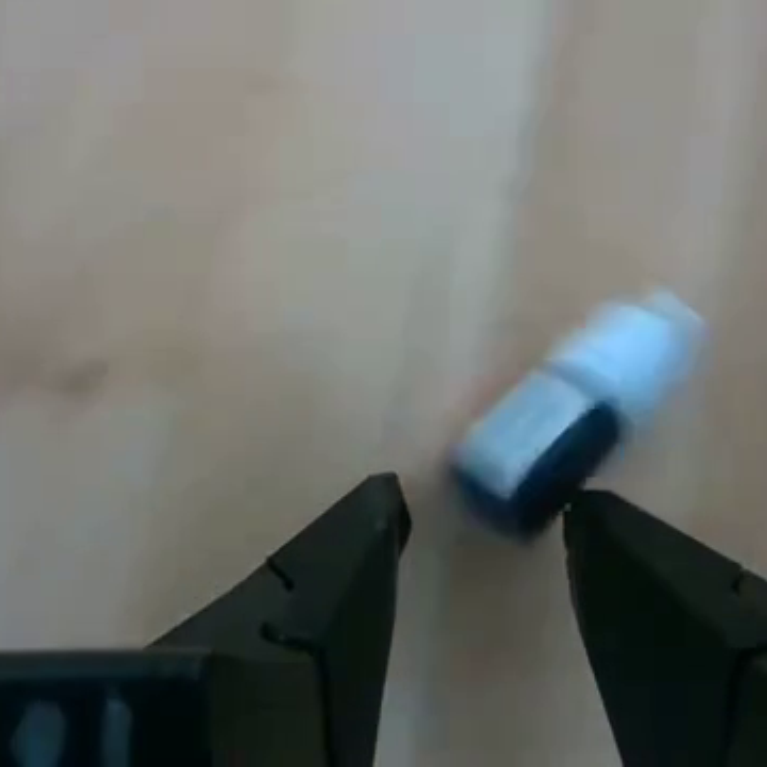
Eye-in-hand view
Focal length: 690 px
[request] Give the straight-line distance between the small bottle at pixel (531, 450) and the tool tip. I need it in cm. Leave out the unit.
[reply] 1.4
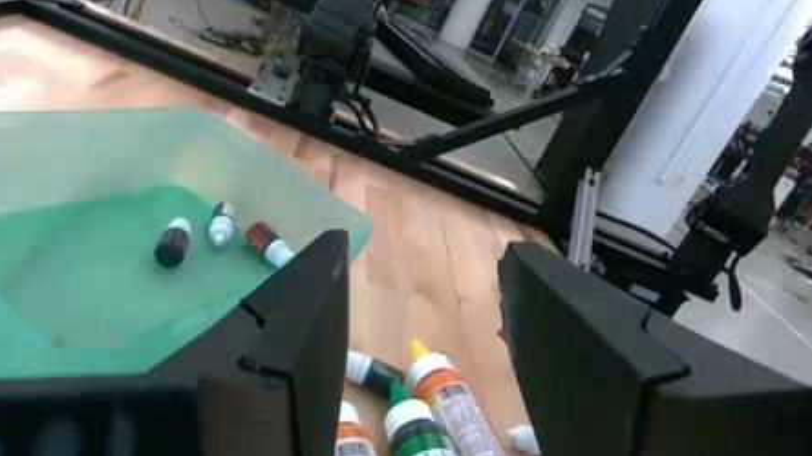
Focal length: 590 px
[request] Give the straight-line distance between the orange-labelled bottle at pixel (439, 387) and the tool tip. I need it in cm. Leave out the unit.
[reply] 25.1
